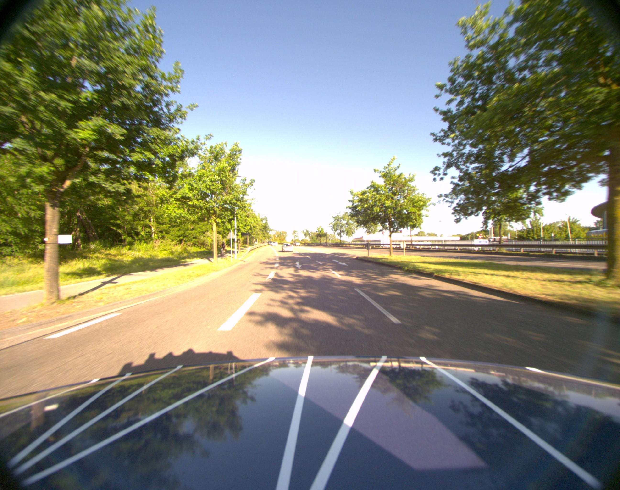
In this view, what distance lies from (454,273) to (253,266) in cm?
1319

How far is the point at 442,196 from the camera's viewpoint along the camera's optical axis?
8.00 meters

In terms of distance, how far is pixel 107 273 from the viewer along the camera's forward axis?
12.4 m

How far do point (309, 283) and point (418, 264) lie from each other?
23.3ft

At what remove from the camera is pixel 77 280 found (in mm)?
10180

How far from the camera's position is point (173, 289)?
858 cm

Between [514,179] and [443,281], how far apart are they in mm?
4861

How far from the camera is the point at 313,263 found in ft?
58.3

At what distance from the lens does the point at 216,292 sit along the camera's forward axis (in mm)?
8335

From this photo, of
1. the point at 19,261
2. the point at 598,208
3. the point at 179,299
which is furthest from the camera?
the point at 598,208

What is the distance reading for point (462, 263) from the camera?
12042 mm

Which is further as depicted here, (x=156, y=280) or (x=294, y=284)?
(x=156, y=280)

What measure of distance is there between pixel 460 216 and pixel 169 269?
1663cm

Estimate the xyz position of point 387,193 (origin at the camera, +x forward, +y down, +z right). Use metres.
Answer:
(16.25, -4.02, 5.68)

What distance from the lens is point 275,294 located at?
7.69 m

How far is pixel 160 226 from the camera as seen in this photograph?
26.1 m

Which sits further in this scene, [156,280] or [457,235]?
[457,235]

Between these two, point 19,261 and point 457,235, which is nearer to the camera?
point 19,261

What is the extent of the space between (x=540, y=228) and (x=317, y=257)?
3786 cm

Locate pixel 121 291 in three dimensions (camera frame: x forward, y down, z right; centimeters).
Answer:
(804, 163, -701)

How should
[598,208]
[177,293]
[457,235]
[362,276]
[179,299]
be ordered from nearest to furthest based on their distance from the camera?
[179,299] < [177,293] < [362,276] < [598,208] < [457,235]

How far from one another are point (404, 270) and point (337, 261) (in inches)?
288

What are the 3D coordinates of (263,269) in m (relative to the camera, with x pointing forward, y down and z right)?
(15.13, 1.51, -3.29)
